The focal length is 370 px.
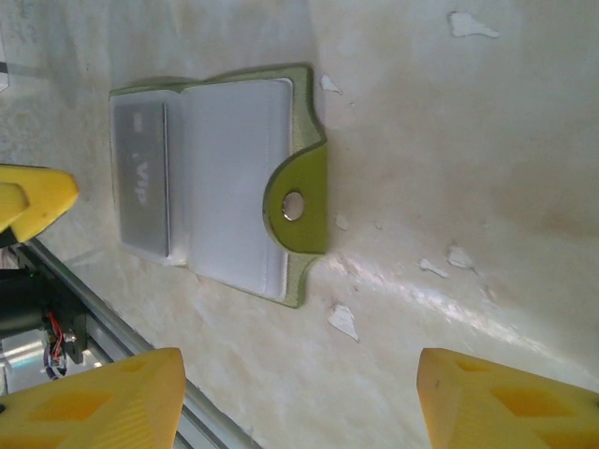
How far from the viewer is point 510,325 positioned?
114 millimetres

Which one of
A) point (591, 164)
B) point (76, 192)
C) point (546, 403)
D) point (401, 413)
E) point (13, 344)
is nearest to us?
point (546, 403)

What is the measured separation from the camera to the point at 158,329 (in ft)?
0.878

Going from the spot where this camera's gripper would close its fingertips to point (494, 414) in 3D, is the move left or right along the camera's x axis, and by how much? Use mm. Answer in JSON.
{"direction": "right", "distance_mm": 32}

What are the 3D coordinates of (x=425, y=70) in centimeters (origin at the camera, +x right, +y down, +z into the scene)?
(4.1, -5.2, 12.0)

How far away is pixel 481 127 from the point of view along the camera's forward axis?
112 mm

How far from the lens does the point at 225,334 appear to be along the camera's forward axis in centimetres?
21.4

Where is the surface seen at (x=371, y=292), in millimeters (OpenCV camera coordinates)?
(28, 25, 146)

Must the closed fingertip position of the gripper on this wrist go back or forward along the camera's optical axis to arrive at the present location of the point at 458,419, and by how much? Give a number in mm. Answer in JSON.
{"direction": "back", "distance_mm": 21}

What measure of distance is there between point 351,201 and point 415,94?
45 millimetres

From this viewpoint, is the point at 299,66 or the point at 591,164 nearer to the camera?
the point at 591,164

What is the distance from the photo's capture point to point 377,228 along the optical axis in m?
0.140

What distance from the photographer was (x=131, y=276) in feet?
0.930

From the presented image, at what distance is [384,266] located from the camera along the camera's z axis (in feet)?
0.459

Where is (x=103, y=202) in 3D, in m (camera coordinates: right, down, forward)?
(-0.159, -0.021, 0.297)

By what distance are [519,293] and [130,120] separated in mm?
212

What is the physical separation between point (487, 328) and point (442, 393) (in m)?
0.049

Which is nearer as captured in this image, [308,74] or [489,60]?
[489,60]

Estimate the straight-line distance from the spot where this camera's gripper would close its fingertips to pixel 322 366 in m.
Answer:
0.080

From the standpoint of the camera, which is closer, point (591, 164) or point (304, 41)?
point (591, 164)

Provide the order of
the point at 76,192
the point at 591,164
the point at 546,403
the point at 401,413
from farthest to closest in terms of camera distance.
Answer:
1. the point at 76,192
2. the point at 401,413
3. the point at 591,164
4. the point at 546,403

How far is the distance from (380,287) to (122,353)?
274 millimetres

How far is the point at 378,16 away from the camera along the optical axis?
12.7 centimetres

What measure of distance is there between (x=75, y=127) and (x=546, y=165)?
1.126 ft

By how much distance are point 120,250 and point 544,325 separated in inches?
11.06

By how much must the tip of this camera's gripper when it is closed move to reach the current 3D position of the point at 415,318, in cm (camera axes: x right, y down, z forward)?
(4.2, -0.2, 4.2)

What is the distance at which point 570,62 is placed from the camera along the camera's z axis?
9.6 centimetres
